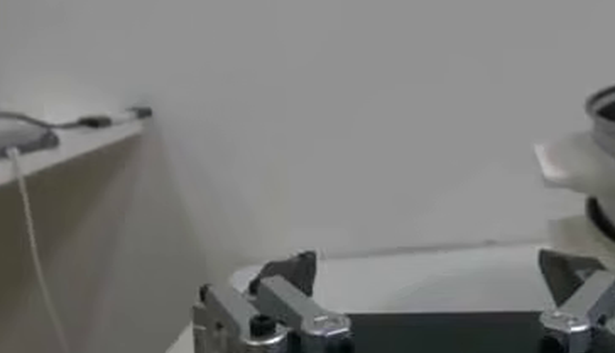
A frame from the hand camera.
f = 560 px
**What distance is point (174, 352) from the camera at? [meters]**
0.589

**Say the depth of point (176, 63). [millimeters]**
721

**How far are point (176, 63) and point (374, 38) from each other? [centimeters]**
25.2

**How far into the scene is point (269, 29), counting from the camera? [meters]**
0.677

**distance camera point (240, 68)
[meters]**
0.701

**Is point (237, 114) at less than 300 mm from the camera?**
no

